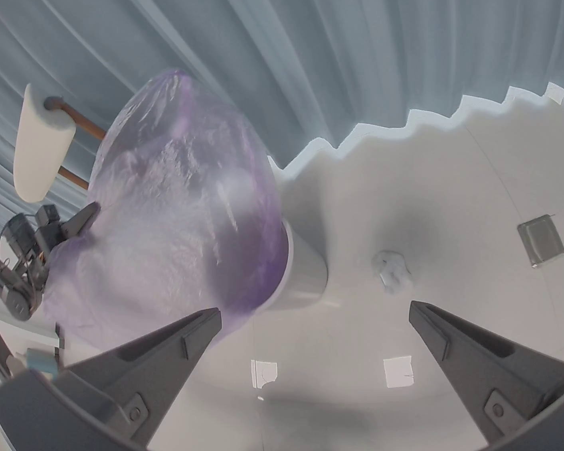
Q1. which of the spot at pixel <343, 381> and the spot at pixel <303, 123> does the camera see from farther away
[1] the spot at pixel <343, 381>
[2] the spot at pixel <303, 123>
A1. [2]

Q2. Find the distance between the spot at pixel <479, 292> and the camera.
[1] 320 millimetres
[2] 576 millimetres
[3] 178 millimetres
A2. [1]

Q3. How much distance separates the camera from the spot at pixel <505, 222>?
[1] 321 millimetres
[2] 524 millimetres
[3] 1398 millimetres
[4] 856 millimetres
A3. [1]

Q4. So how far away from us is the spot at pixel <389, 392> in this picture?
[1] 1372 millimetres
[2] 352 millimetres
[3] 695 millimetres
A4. [2]

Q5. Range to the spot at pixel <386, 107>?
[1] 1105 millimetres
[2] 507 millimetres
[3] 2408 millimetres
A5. [2]

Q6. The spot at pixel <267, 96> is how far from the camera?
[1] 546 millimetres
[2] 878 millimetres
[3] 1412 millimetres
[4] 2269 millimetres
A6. [1]

